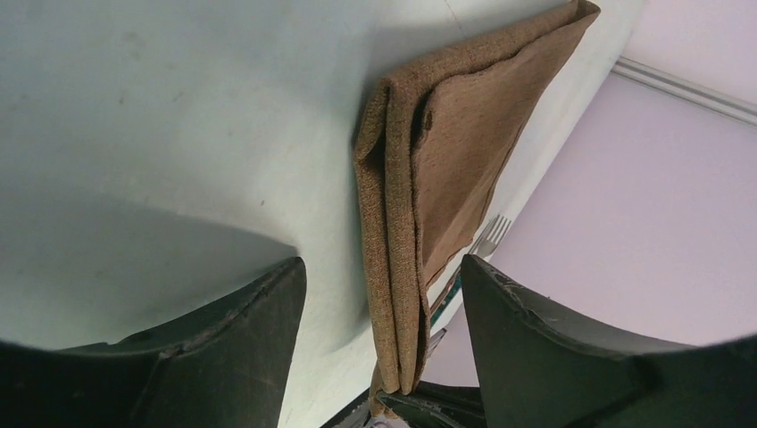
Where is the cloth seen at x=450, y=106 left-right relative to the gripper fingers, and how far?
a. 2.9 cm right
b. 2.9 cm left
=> a
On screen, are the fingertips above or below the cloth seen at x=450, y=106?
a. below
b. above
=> a
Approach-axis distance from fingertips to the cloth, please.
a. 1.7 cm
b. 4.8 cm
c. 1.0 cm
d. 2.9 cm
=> b
